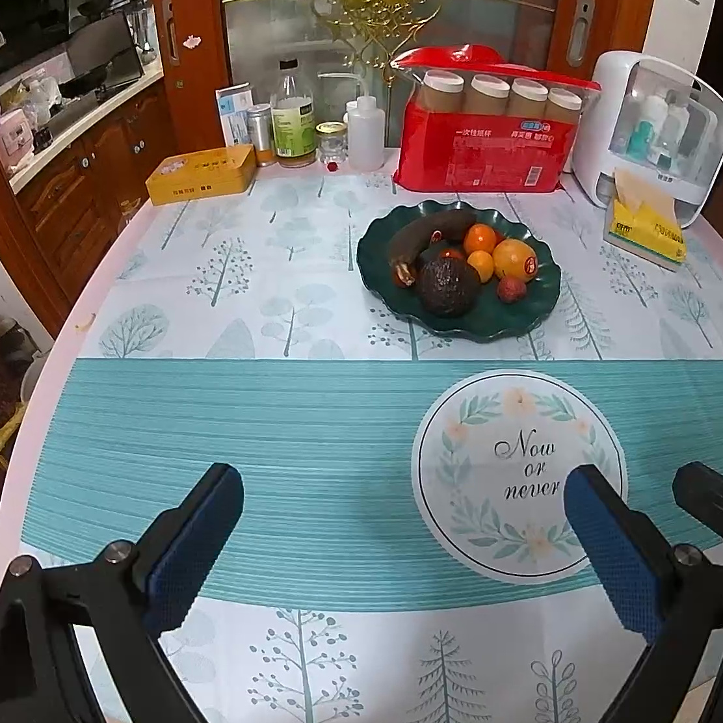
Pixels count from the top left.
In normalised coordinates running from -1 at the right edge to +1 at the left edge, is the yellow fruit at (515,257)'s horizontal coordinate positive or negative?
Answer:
negative
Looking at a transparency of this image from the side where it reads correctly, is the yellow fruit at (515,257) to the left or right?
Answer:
right
